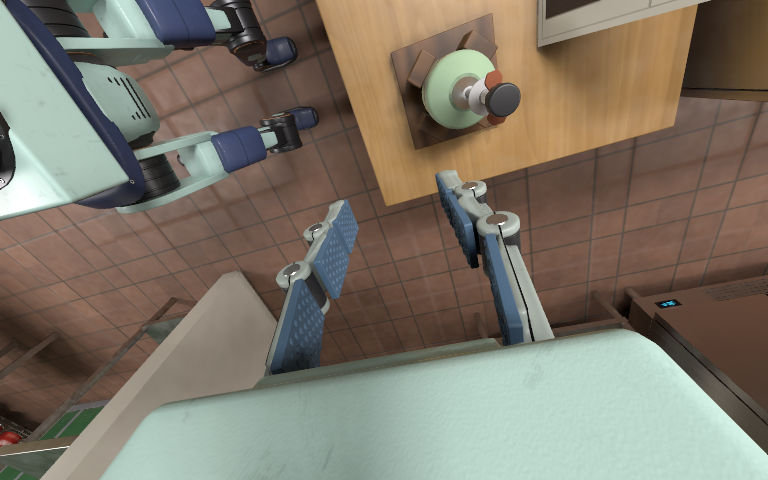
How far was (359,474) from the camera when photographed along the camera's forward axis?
3.5 centimetres

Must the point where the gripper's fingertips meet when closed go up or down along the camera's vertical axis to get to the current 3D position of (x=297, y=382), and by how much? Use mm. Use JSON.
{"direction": "down", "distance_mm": 42}

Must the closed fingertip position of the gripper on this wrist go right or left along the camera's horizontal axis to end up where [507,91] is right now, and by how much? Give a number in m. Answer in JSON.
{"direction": "right", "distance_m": 0.092}

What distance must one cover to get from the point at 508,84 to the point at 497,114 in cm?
2.2

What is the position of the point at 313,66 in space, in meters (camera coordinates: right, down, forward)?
(-0.288, -0.708, 1.104)

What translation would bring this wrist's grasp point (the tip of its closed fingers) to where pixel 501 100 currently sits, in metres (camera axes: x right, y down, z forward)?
(0.089, -0.098, 0.051)

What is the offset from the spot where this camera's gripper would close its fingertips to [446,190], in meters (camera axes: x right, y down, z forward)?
(0.027, -0.012, -0.022)

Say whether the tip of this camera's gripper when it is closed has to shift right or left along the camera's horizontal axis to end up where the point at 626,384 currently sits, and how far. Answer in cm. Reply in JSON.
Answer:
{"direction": "right", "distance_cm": 2.4}

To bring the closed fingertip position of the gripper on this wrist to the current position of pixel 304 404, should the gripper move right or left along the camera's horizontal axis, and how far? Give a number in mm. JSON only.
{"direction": "left", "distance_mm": 20}

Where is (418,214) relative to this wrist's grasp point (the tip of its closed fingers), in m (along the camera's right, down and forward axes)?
(0.175, -0.119, 1.253)

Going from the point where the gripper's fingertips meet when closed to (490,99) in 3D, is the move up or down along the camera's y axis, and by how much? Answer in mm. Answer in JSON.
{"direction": "up", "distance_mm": 99}

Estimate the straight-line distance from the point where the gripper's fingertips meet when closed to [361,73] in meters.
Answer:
0.397

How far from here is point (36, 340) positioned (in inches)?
83.13

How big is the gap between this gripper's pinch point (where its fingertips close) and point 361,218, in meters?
1.290

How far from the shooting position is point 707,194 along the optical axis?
1304mm

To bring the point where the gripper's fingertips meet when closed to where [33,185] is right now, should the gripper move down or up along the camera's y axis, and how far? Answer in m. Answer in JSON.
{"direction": "up", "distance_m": 0.041}

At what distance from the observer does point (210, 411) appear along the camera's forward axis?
0.165 ft

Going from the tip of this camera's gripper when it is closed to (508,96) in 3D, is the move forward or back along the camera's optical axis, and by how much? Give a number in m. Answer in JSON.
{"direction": "forward", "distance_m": 0.049}

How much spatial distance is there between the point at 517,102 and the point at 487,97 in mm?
24
